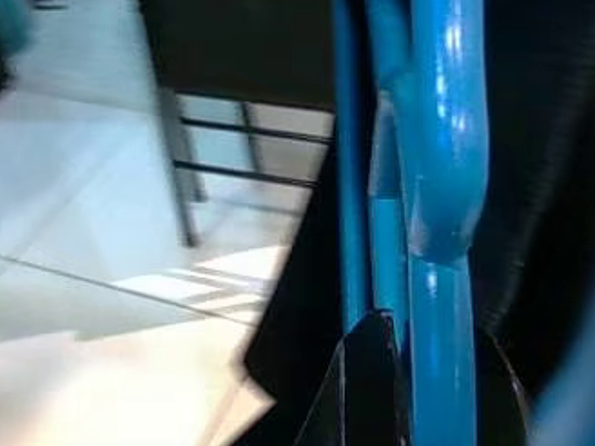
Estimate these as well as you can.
(1) I'd like the distance from the camera to the surface at [476, 89]. (Unit: m)
Solution: About 0.067 m
(2) What's the depth of the surface at [369, 401] in this frame in m?
Solution: About 0.078 m
(3) What's the depth of the surface at [586, 336] in this frame in m?
Solution: About 0.071 m
(4) Under 0.55 m from the camera, the surface at [227, 86]?
Solution: No
